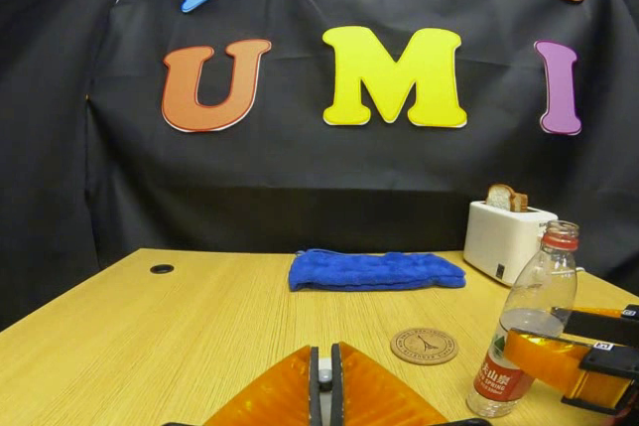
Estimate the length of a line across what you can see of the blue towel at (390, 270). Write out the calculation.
Real span ~ 33.0 cm
Opposite edges: (290, 270), (461, 270)
Apparent span = 461 - 290 = 171 px
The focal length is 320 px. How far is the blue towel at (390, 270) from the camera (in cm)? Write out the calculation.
Distance from the camera = focal length * real span / apparent span = 320 * 33.0 / 171 = 61.8 cm
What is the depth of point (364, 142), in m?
0.707
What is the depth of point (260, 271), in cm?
62.8
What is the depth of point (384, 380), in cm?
11.0
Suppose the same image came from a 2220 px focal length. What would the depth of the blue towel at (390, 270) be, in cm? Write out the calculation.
Distance from the camera = focal length * real span / apparent span = 2220 * 33.0 / 171 = 428.4 cm
